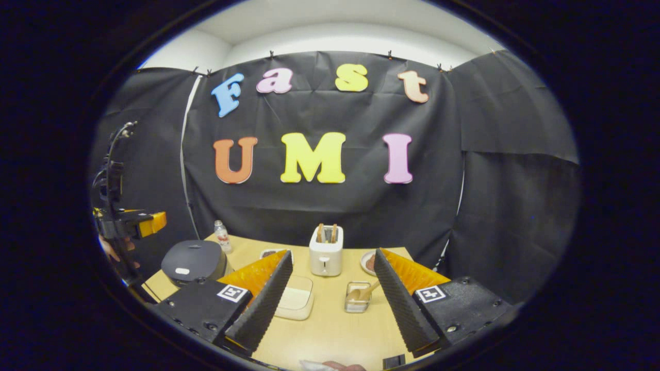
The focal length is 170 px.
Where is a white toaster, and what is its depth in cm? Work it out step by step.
Location: (325, 252)
Endpoints: (309, 249), (342, 251)
Span in pixels = √((342 - 309)² + (251 - 249)²) = 33 px
True span ≈ 11.9 cm
Distance = focal length × true span / span in pixels = 170 × 11.9 / 33 = 61.3 cm
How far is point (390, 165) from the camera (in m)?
0.848
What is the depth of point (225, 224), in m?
0.890
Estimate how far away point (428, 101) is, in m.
0.762
